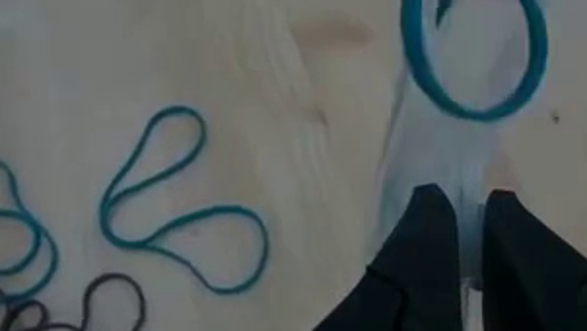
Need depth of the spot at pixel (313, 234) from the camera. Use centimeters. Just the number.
31.7

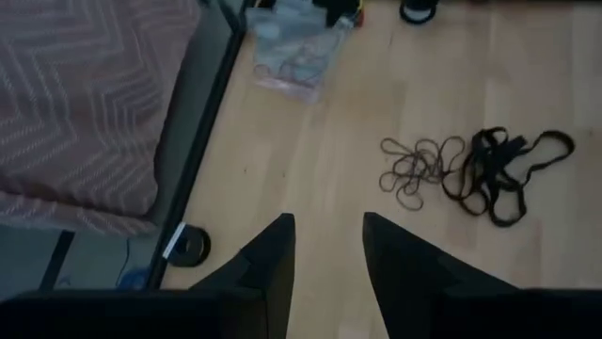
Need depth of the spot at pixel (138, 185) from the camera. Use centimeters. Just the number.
118.3

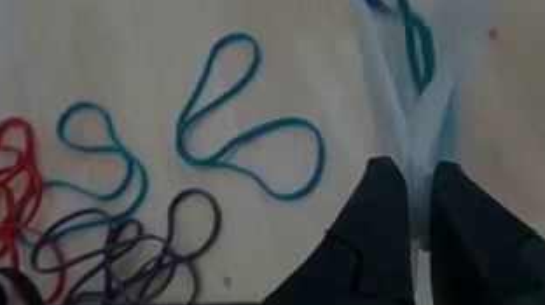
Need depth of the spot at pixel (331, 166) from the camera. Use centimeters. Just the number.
27.6

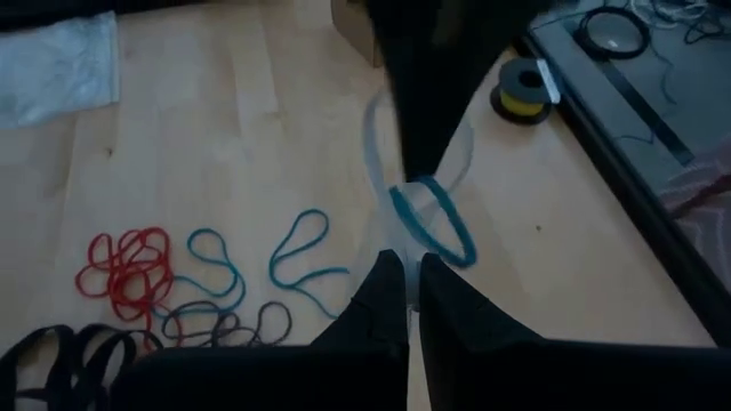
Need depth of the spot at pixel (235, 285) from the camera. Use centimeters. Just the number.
31.1

